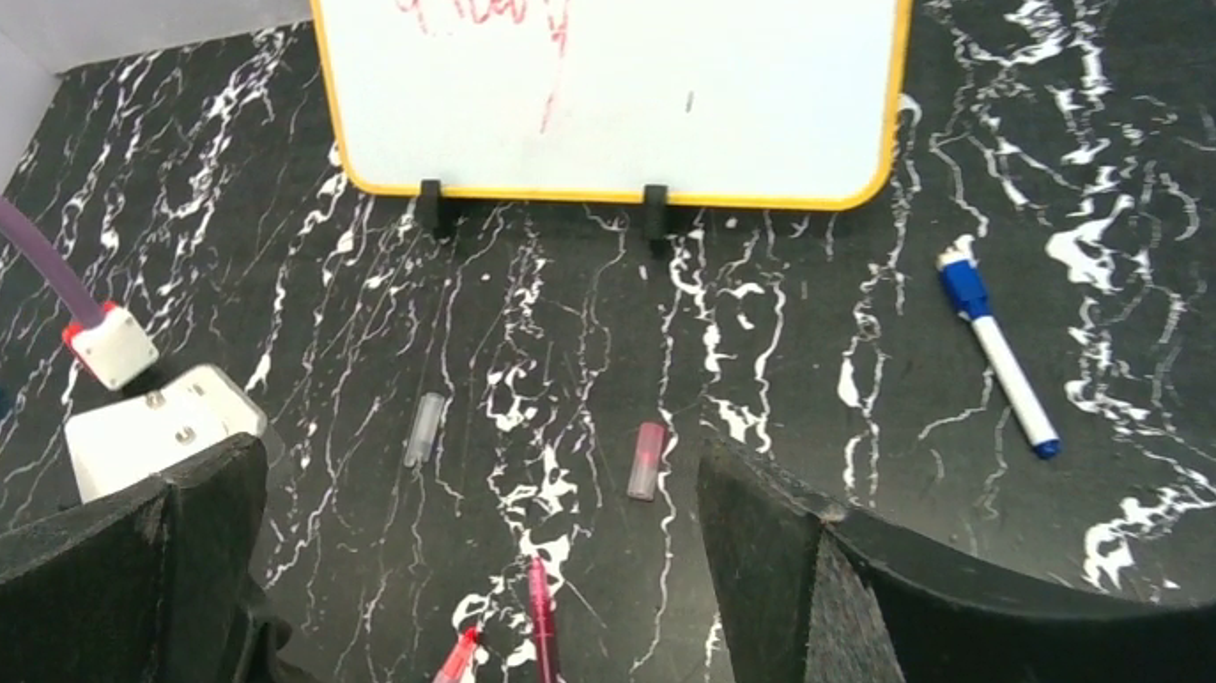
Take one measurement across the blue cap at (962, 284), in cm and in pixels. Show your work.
True size: about 3.0 cm
Edge pixels: (952, 263), (979, 317)
Size in pixels = sqrt((979 - 952)^2 + (317 - 263)^2) = 60 px
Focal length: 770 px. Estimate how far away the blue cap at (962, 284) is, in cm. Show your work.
Distance from the camera = focal length * true size / size in pixels = 770 * 3.0 / 60 = 38.5 cm
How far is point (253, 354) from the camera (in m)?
0.534
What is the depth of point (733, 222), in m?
0.453
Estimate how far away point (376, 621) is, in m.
0.415
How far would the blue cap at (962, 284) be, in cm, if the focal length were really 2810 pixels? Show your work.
Distance from the camera = focal length * true size / size in pixels = 2810 * 3.0 / 60 = 140.5 cm
